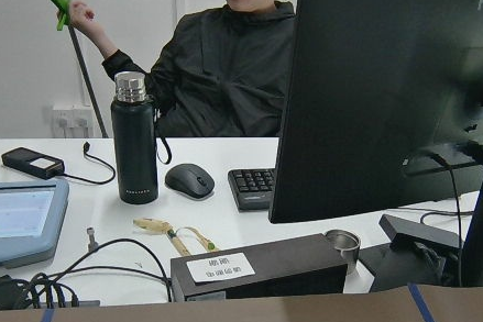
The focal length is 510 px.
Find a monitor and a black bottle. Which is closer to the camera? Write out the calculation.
Monitor: at (407, 45), depth ≈ 55.1 cm
Black bottle: at (131, 108), depth ≈ 83.0 cm
Depths: 55.1 < 83.0
Answer: monitor
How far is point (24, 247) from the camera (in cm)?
73.7
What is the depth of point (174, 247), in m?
0.809
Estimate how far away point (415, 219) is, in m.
0.918
